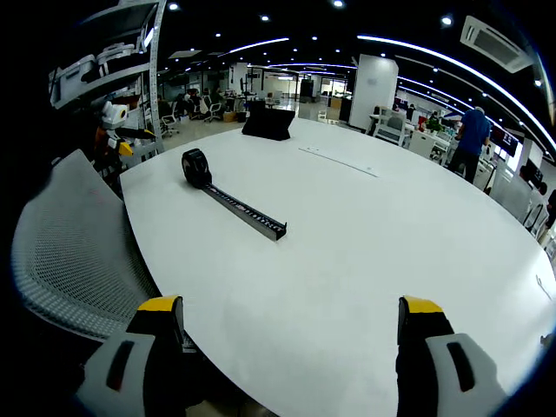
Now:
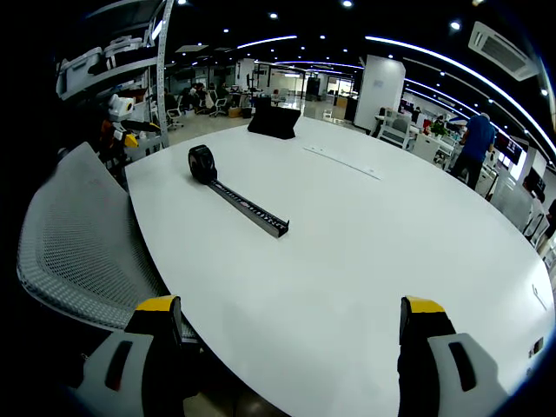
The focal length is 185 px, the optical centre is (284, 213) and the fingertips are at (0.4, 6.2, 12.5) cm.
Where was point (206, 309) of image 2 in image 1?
[204, 318]
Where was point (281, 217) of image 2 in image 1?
[279, 219]
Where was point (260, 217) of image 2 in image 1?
[256, 220]
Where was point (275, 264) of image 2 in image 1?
[274, 268]
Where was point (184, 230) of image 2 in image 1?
[179, 236]
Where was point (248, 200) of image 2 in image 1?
[243, 203]
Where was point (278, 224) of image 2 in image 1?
[275, 227]
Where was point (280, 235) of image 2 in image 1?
[278, 238]
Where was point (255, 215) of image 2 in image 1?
[252, 218]
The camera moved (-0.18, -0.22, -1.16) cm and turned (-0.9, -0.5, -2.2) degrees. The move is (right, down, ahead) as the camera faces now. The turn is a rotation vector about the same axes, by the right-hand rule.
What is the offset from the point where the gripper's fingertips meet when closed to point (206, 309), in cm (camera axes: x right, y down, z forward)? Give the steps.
Match in image 1: (204, 318)
Lens distortion: too large to triangulate
Estimated depth ≈ 20.2 cm
Right of the camera ≈ -10.3 cm
Down from the camera ≈ 12.6 cm
From the fingertips = (right, down, depth) - fingertips = (-10.3, 12.6, 20.2) - (0.4, 6.2, 12.5) = (-10.7, 6.4, 7.7) cm
Would the fingertips close on that exact spot? no
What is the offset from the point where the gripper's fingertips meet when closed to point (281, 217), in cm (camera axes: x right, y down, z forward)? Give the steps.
Match in image 1: (279, 219)
Lens distortion: small
Without the rotation = (279, 219) rotated by (0.9, 0.5, 2.2) degrees = (280, 216)
Parallax in x = 280 - 281 = -1 px, too small to triangulate
Estimated depth ≈ 35.1 cm
Right of the camera = (x - centre x) * depth / focal length = (281 - 284) * 35.1 / 185 = -0.6 cm
Down from the camera = (y - centre y) * depth / focal length = (217 - 213) * 35.1 / 185 = 0.8 cm
From the fingertips = (right, down, depth) - fingertips = (-0.6, 0.8, 35.1) - (0.4, 6.2, 12.5) = (-1.0, -5.4, 22.6) cm
Would the fingertips close on that exact spot? no
